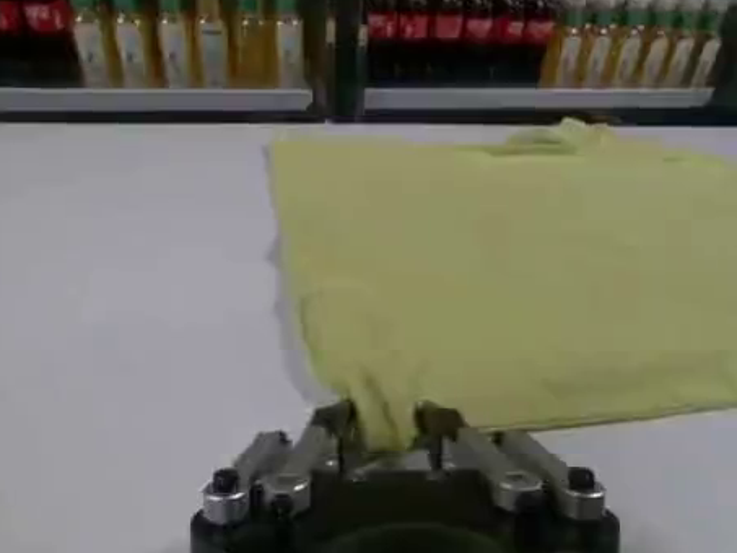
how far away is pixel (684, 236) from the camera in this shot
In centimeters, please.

41.7 centimeters

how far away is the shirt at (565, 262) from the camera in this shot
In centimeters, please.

36.8 centimeters

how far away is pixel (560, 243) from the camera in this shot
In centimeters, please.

39.3 centimeters

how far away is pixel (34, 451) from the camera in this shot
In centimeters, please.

20.5 centimeters

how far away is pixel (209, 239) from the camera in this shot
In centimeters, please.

36.9 centimeters

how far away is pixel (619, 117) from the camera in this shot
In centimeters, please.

148.6 centimeters

